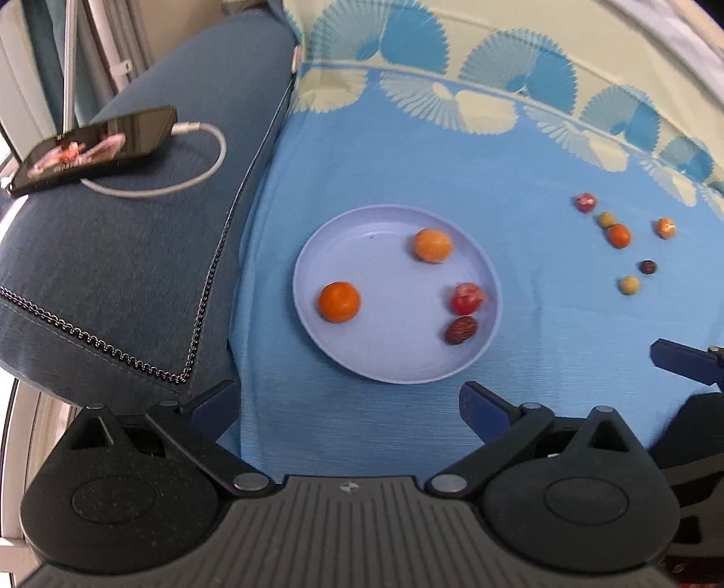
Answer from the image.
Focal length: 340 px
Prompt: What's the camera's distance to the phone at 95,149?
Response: It's 0.186 m away.

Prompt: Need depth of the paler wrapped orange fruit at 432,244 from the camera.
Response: 0.333 m.

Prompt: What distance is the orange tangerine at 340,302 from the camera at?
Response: Approximately 0.292 m.

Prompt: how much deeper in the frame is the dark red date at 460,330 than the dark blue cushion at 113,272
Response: About 0.117 m.

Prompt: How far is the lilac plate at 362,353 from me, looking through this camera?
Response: 0.293 m.

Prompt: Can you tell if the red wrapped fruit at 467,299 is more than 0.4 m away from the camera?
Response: No

